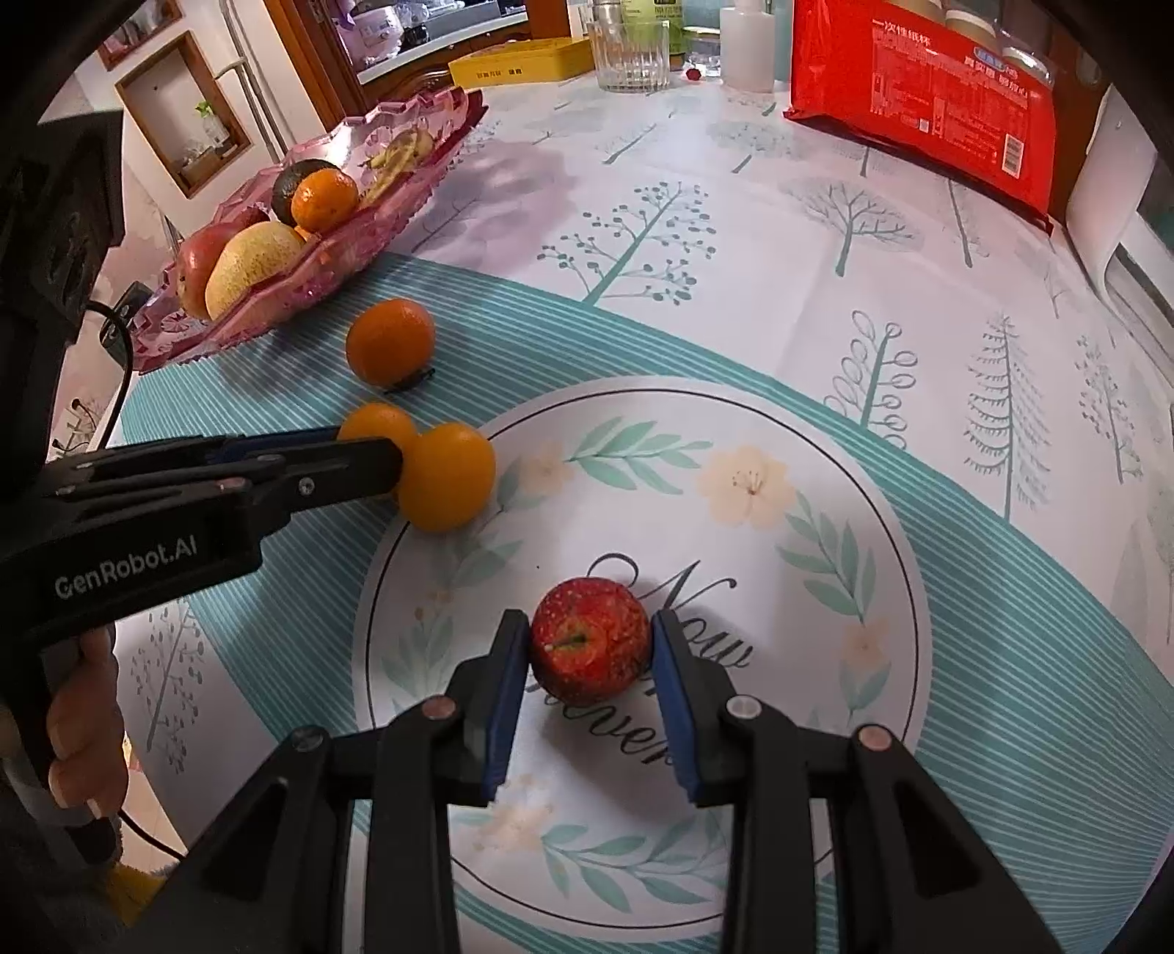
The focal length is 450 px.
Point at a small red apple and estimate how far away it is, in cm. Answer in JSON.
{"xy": [588, 630], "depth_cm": 10.4}
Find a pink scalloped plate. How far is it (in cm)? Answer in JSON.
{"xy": [279, 293], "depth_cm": 13.8}
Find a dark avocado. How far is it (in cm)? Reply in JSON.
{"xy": [291, 177], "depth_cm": 20.4}
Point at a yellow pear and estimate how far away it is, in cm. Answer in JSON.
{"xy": [258, 249], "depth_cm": 15.0}
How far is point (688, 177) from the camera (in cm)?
22.3
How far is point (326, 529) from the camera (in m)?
0.161
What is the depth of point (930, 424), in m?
0.146
